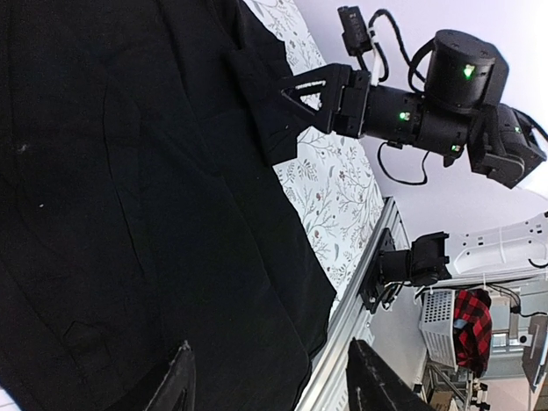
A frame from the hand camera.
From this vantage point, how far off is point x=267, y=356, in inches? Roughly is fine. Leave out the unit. 11
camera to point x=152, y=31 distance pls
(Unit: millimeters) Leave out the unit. 250
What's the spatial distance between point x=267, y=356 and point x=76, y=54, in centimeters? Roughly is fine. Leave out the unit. 34
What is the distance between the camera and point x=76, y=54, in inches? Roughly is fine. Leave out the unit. 7
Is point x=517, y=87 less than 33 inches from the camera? yes
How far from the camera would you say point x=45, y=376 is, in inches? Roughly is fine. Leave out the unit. 5
